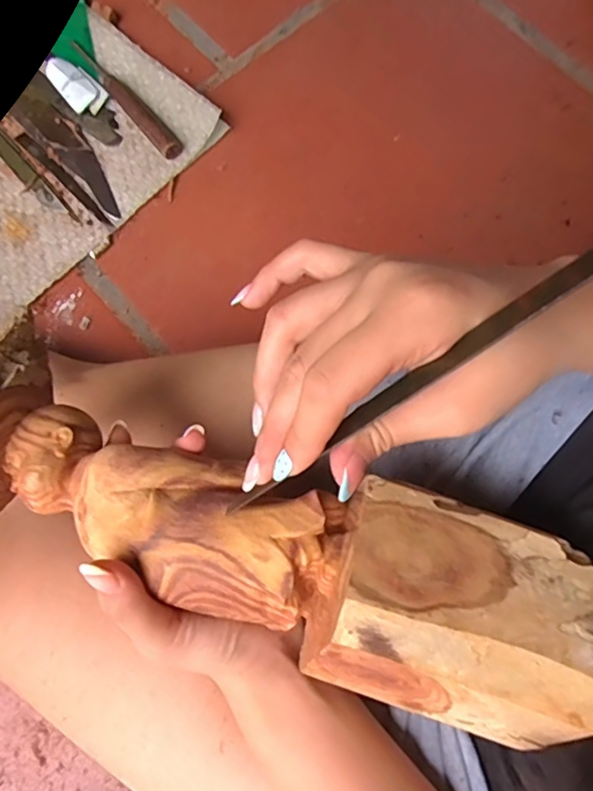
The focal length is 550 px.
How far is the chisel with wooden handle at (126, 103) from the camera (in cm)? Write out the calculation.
Edges: (73, 41), (178, 155)
True span ≈ 15.8 cm
Apparent span = √((178 - 73)² + (155 - 41)²) = 155 px
Distance = focal length × true span / apparent span = 550 × 15.8 / 155 = 56.1 cm
